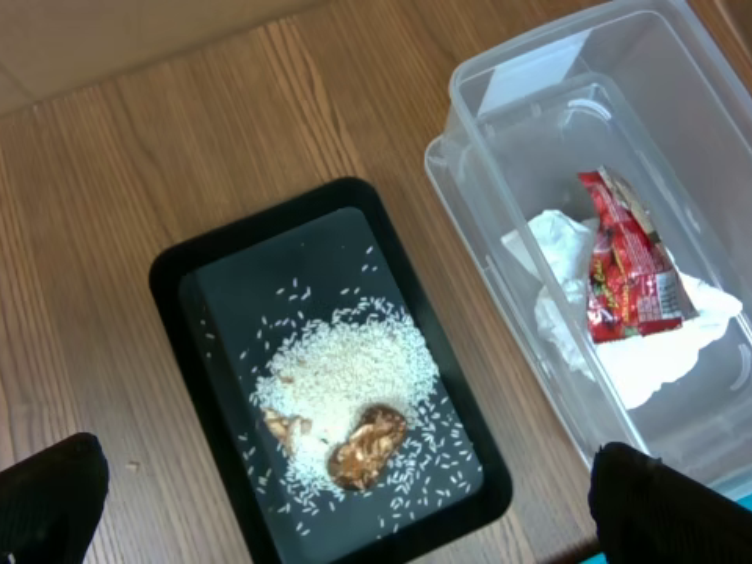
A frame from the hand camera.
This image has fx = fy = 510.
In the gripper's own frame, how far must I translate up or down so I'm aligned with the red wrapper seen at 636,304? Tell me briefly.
You'd move 3.9 inches down.
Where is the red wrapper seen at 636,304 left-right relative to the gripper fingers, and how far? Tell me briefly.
8.0 inches right, approximately.
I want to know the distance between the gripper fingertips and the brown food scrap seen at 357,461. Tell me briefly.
My estimate: 11.9 inches.
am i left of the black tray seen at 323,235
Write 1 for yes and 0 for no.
0
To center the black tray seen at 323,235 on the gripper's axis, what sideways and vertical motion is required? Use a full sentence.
It's 0.9 inches left and 3.1 inches down in the gripper's frame.
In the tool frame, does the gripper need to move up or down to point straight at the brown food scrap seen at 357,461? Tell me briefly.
Move down.
